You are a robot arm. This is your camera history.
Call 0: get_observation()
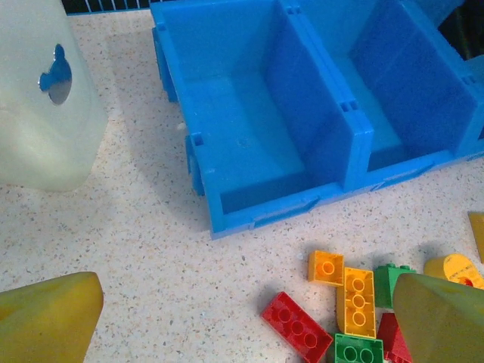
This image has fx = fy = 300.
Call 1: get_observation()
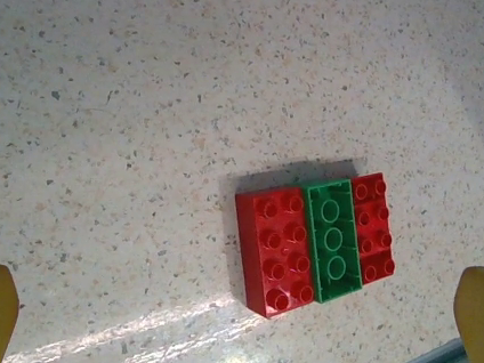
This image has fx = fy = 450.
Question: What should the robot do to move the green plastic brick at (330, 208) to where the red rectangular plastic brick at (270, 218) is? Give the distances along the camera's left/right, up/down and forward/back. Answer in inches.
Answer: 1.4 inches left, 0.0 inches down and 1.0 inches back.

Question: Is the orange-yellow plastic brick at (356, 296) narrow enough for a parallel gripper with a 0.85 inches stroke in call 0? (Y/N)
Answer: N.

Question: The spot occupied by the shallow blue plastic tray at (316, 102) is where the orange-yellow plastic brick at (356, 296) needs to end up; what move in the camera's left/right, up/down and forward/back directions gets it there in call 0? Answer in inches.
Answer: 1.5 inches left, 7.9 inches up and 0.4 inches forward.

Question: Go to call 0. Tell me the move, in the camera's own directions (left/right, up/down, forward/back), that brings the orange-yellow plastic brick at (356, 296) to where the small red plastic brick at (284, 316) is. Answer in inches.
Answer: 3.0 inches left, 0.5 inches down and 0.6 inches back.

